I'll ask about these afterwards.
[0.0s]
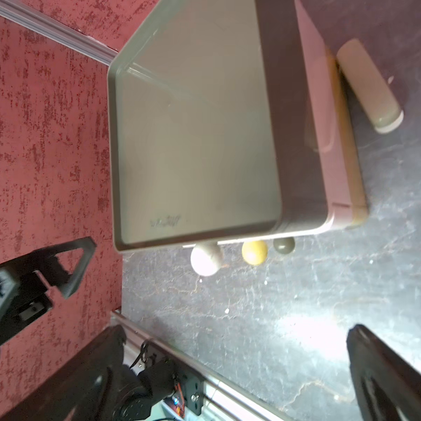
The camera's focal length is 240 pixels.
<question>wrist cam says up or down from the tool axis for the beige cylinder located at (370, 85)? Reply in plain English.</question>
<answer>Up, as the camera sees it.</answer>
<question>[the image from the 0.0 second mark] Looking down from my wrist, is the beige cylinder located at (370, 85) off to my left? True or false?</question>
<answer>False</answer>
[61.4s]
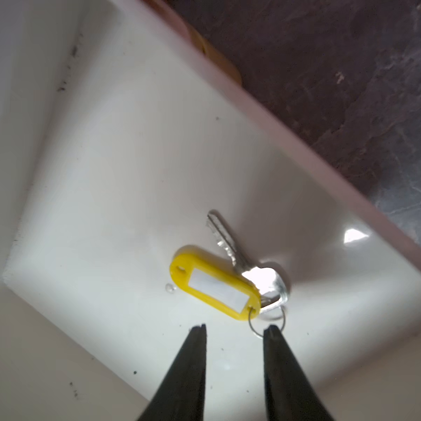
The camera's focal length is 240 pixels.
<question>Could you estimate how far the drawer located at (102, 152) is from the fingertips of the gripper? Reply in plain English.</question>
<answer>I'd put it at 9.7 centimetres.</answer>
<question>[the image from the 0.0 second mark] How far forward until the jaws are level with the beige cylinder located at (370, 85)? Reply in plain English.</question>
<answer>22.1 centimetres along the approach axis.</answer>
